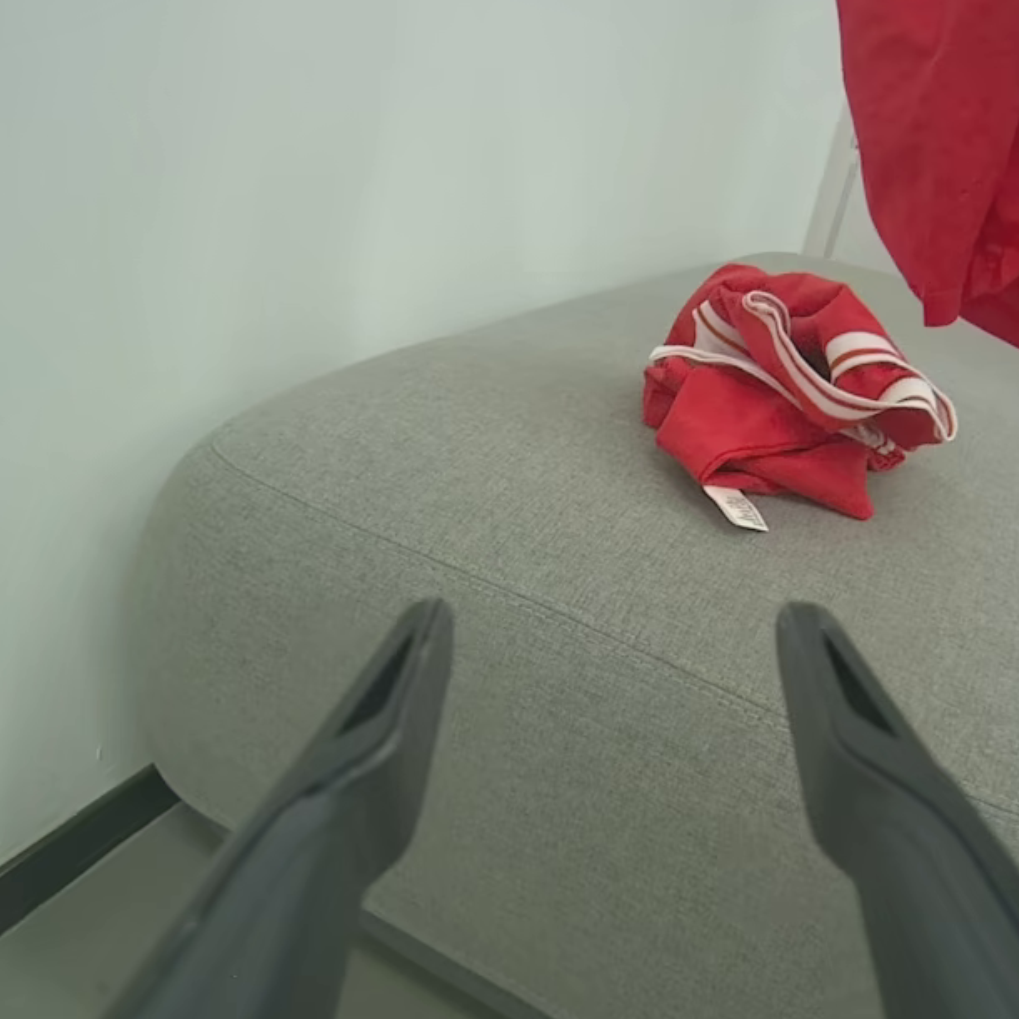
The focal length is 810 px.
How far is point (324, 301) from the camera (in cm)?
55.5
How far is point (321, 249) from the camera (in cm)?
53.4
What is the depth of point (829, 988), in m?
0.344
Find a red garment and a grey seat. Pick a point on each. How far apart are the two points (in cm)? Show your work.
Red garment: at (791, 406), depth ~ 42.8 cm
Grey seat: at (614, 889), depth ~ 37.0 cm
Offset across the image ~ 25.5 cm
Depth offset = 42.8 - 37.0 = 5.8 cm
Total distance = sqrt(offset across the image**2 + depth offset**2) = sqrt(25.5**2 + 5.8**2) = 26.2 cm
